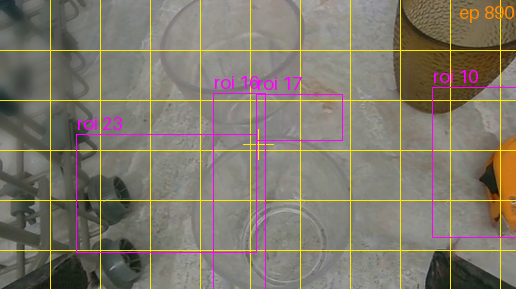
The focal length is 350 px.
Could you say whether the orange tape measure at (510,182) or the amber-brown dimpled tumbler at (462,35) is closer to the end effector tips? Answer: the orange tape measure
